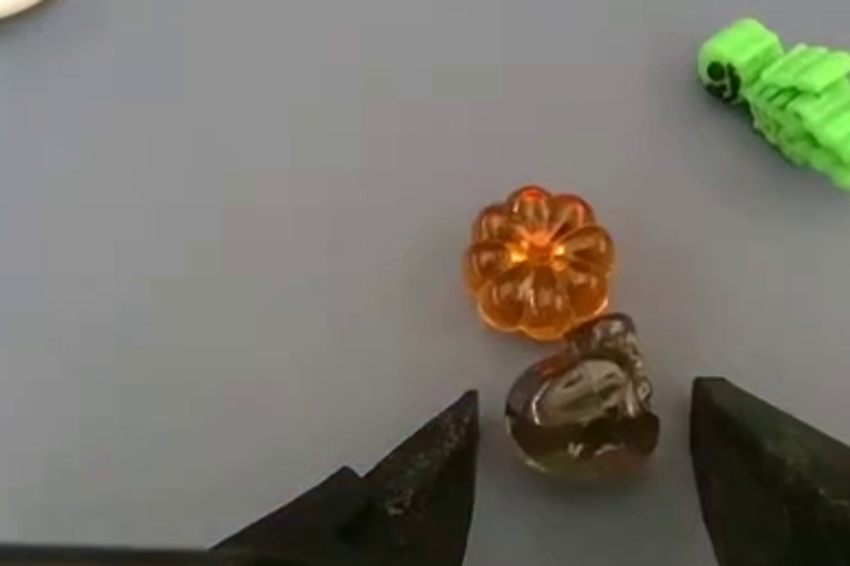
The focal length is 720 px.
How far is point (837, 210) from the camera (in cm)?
12.0
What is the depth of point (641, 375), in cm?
10.3
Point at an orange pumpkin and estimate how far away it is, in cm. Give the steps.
Pixel: (538, 263)
Edge pixels: (523, 333), (556, 194)
Span in the image = √((556 − 523)² + (333 − 194)²) = 143 px
True span ≈ 2.2 cm
Distance = focal length × true span ÷ span in the image = 720 × 2.2 ÷ 143 = 11.1 cm
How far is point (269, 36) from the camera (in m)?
0.130
